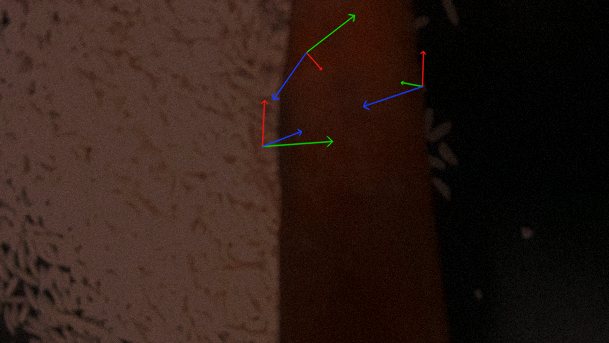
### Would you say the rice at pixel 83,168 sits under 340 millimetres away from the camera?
Yes

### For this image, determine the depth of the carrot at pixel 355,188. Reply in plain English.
Along the camera's viewing axis, the carrot at pixel 355,188 is 86 millimetres out.

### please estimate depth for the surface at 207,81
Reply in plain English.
The range from the camera to the surface at 207,81 is 143 millimetres.

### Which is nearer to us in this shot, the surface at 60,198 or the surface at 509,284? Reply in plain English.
Out of the surface at 60,198 and the surface at 509,284, closest to the camera is the surface at 509,284.

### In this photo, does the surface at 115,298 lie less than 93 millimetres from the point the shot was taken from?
No

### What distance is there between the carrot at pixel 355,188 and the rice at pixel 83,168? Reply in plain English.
Measured point to point, the carrot at pixel 355,188 and the rice at pixel 83,168 are 87 millimetres apart.

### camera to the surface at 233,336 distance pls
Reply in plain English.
The z-distance from the camera to the surface at 233,336 is 147 millimetres.

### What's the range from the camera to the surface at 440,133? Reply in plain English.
In camera coordinates, the surface at 440,133 has a depth of 135 millimetres.

